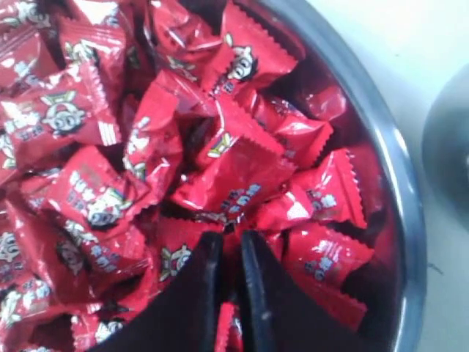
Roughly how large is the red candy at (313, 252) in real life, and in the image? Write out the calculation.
Physical size ≈ 2.5 cm
Endpoints: (289, 242), (352, 270)
Size in pixels = √((352 - 289)² + (270 - 242)²) = 69 px
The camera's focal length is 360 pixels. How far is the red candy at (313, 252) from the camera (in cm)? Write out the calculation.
Depth = focal length · physical size / size in pixels = 360 · 2.5 / 69 = 13.0 cm
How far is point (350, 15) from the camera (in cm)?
14.3
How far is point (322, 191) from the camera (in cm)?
13.3
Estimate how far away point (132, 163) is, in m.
0.122
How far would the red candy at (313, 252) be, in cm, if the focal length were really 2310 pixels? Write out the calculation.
Depth = focal length · physical size / size in pixels = 2310 · 2.5 / 69 = 83.7 cm
